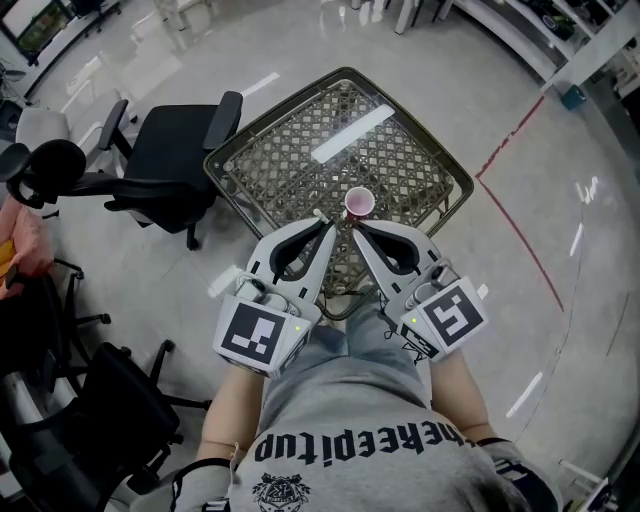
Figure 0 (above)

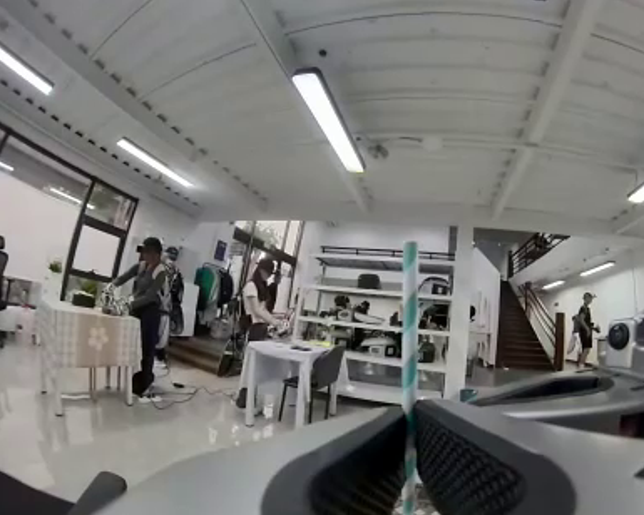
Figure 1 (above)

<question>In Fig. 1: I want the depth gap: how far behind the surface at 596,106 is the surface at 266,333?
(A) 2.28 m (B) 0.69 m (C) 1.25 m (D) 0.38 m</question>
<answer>(C)</answer>
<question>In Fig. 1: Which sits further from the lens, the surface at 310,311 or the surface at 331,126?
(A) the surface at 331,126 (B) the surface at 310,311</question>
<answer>(B)</answer>
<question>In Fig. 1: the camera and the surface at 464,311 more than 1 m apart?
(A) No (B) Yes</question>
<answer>(B)</answer>
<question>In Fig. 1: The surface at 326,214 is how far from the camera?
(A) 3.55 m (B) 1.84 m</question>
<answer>(A)</answer>
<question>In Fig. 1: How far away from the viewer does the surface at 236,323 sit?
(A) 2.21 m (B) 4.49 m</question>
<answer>(A)</answer>
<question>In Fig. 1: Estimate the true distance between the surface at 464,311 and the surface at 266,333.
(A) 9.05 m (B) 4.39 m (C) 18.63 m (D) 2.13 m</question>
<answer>(D)</answer>
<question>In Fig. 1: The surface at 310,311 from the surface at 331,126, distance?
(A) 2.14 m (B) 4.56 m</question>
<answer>(A)</answer>
